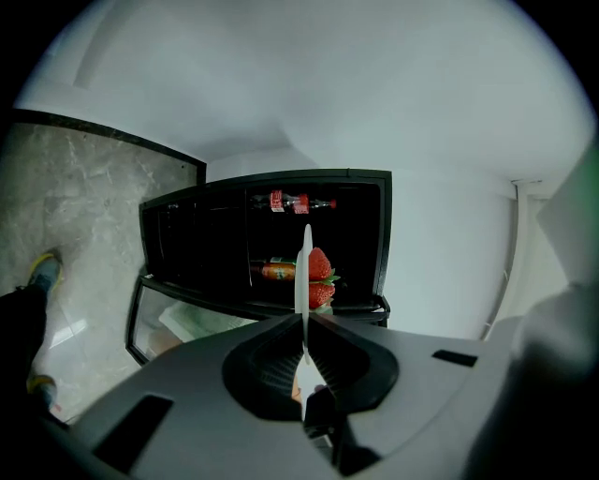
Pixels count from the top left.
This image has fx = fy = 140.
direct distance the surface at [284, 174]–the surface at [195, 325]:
651 millimetres.
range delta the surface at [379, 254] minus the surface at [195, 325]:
-131 millimetres.
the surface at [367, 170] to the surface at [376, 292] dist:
307 millimetres.
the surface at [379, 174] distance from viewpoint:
286 millimetres.
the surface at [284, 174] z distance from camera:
313 millimetres.
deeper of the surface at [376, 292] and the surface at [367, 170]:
The surface at [376, 292].
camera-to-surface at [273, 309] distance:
374 millimetres.
